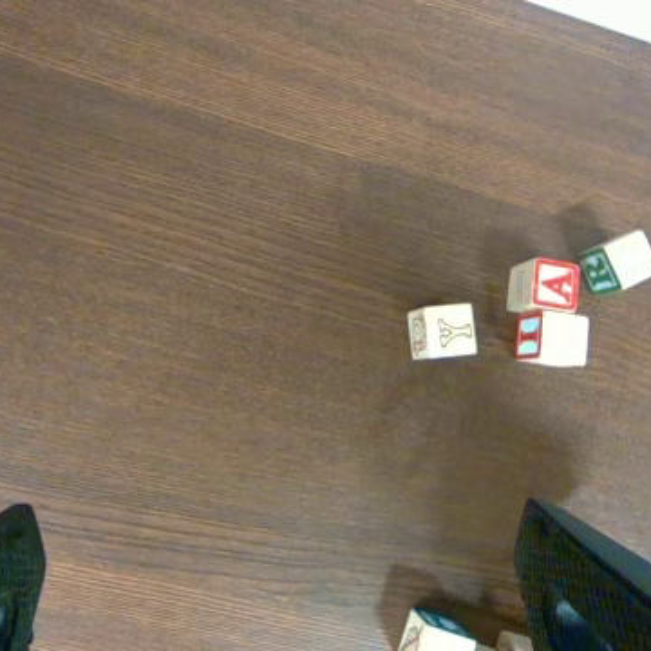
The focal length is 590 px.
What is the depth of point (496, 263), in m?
0.389
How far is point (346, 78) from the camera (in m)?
0.388
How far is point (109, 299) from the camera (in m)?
0.351
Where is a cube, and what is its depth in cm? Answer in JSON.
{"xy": [621, 263], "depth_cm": 36.6}
